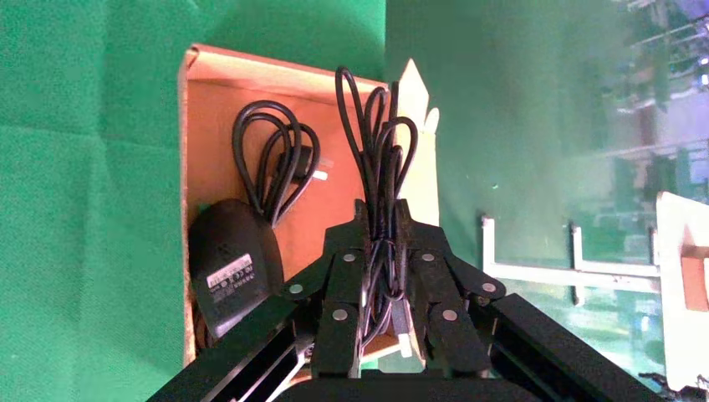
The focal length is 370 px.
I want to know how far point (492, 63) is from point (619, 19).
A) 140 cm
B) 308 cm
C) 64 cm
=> A) 140 cm
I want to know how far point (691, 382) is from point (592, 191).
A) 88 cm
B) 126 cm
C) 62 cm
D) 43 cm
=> B) 126 cm
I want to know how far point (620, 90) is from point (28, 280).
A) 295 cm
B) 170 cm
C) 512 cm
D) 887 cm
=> A) 295 cm
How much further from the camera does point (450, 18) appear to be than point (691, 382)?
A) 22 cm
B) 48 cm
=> B) 48 cm
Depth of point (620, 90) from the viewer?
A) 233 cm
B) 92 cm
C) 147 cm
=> A) 233 cm
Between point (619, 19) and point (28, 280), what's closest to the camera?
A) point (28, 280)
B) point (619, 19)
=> A) point (28, 280)
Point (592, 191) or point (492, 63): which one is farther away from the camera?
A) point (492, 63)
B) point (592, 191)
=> B) point (592, 191)
